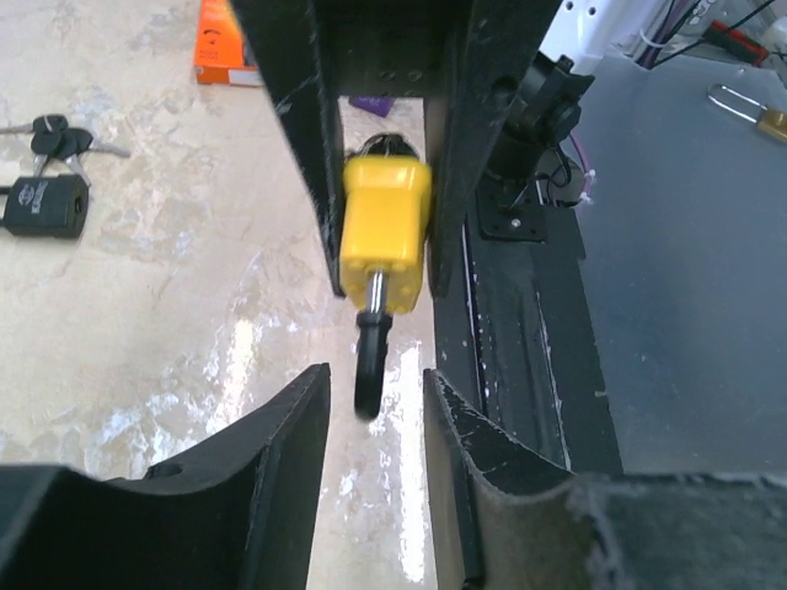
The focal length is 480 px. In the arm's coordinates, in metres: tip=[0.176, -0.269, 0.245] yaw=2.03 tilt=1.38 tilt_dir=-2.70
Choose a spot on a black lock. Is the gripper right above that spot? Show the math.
Black lock: at (44, 205)
Where the gripper would land: (374, 377)
Offset right in the picture ≈ -0.254 m
Offset up in the picture ≈ 0.205 m
Picture right, in the arm's axes = (cos(yaw), sin(yaw)) = (cos(2.03), sin(2.03)) = (-0.443, 0.896)
Picture up, in the arm's axes = (-sin(yaw), cos(yaw)) = (-0.896, -0.443)
Move = offset right × picture right + offset up × picture up = -0.254 × (-0.443, 0.896) + 0.205 × (-0.896, -0.443) = (-0.071, -0.318) m
New position = tip + move = (0.176, -0.269) + (-0.071, -0.318) = (0.105, -0.587) m
Distance to move = √((-0.071)² + (-0.318)²) = 0.326 m
Lined up (within 0.02 m)? 0.326 ≥ 0.02, so no
